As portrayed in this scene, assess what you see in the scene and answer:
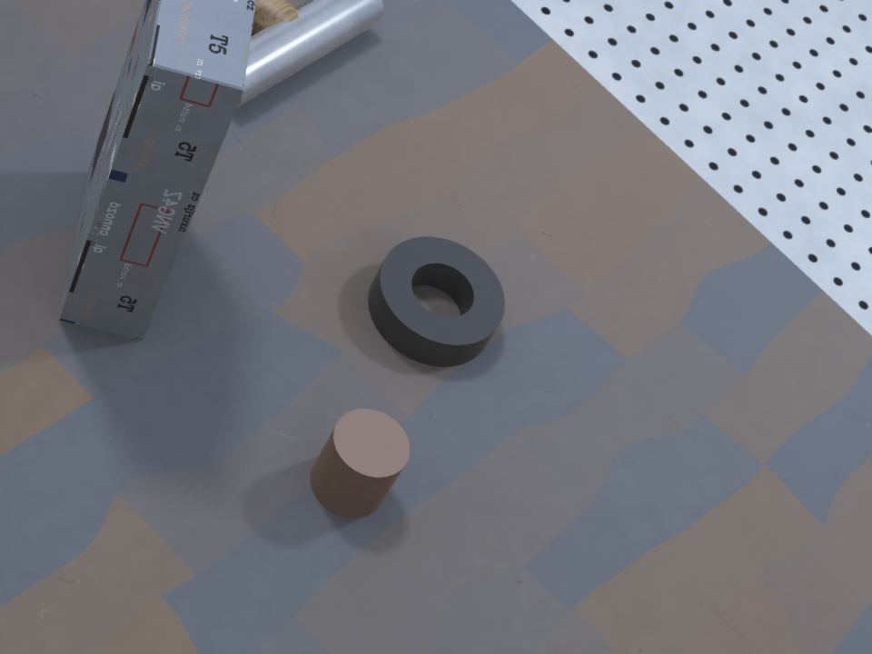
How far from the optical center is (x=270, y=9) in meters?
1.103

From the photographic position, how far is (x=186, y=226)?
92.1 cm

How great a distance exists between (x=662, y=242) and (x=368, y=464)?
26.4 centimetres

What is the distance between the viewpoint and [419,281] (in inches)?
41.67

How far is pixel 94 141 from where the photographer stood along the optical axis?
104.6 cm

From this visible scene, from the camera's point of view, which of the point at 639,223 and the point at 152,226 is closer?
the point at 152,226

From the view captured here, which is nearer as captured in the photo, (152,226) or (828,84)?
(152,226)

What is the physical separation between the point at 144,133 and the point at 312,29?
24.5 centimetres

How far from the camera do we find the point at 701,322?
1112 mm

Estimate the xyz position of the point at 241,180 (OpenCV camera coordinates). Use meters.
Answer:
(-0.096, -0.072, 1.063)

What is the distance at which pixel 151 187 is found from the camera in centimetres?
90.2

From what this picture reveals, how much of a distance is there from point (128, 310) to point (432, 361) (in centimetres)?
15.3

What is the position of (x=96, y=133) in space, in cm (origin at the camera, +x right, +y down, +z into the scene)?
(-16.5, -9.4, 105.0)

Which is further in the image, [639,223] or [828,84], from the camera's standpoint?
[828,84]

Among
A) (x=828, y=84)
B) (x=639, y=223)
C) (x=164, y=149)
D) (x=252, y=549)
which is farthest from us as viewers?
(x=828, y=84)

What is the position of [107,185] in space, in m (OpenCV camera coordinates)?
(-0.138, -0.059, 0.903)

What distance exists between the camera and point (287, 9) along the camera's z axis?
43.51 inches

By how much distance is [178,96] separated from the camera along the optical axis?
0.857m

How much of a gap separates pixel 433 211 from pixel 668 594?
231mm

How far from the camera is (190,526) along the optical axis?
37.03 inches

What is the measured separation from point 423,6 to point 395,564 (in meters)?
0.353

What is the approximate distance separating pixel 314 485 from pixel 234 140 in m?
0.202

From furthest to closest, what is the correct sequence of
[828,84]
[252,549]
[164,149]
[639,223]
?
[828,84] → [639,223] → [252,549] → [164,149]
